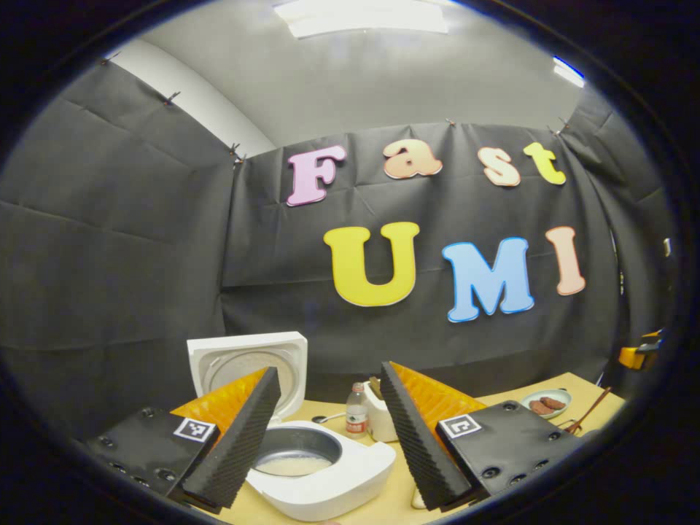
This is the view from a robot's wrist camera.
The distance between the lens and the spot at pixel 405,187 is ninety-one centimetres.
The nearer to the camera, of the spot at pixel 300,270 and the spot at pixel 272,192, is the spot at pixel 300,270.
The spot at pixel 229,291 sits ninety-seven centimetres from the camera.
In camera coordinates, the spot at pixel 340,150 has a depth of one hundred four centimetres.
The estimated depth of the spot at pixel 305,219 from the camera is ninety-eight centimetres.
The spot at pixel 214,190 appears at a camera distance of one hundred two centimetres.
